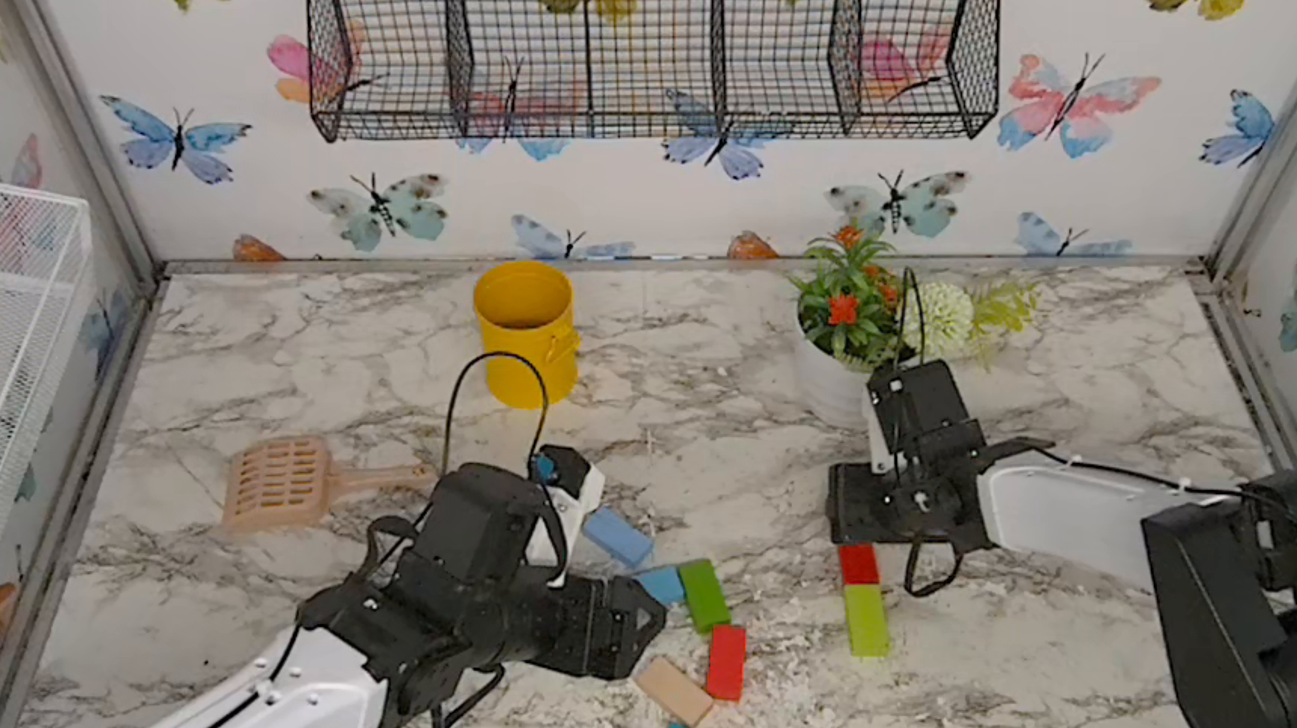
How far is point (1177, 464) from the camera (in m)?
1.08
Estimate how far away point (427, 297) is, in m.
1.22
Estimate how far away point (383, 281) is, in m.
1.23
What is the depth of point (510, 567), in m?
0.68
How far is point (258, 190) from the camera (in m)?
1.20
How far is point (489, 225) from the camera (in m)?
1.25
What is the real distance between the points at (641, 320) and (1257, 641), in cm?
74.3
